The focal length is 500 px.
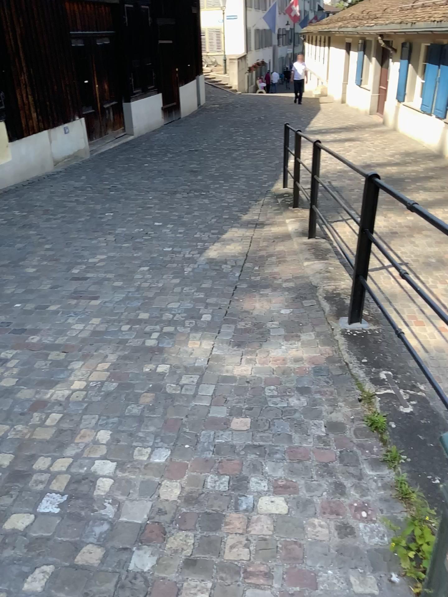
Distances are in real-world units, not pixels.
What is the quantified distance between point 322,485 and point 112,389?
1244mm

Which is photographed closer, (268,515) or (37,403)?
(268,515)

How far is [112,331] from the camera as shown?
3363 millimetres

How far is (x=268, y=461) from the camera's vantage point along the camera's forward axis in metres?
2.14

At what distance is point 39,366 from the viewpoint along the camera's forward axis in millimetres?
2961

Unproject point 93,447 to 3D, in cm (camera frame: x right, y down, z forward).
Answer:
(-60, 68, 225)

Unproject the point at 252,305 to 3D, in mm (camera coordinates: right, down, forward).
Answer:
(202, 65, 3707)

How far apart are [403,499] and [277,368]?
1091mm

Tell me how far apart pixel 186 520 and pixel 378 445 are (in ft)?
2.97

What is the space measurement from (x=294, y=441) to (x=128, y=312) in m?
1.81

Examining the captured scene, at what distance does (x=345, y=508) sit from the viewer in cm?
188

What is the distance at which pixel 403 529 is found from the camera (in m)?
1.76

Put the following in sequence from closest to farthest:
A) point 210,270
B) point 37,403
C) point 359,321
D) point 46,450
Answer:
point 46,450, point 37,403, point 359,321, point 210,270

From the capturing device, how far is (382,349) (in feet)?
9.63

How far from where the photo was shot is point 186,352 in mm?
3076

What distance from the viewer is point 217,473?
6.82ft

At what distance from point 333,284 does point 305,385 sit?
4.82 ft

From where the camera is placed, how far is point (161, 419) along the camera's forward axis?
2439 millimetres

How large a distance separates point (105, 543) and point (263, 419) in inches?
36.9

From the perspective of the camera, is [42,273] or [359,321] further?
[42,273]

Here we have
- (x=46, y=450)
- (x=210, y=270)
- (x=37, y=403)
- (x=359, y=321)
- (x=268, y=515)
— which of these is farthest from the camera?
(x=210, y=270)

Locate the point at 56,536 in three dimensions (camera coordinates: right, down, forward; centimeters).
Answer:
(-61, 87, 180)

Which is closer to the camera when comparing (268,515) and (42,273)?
(268,515)
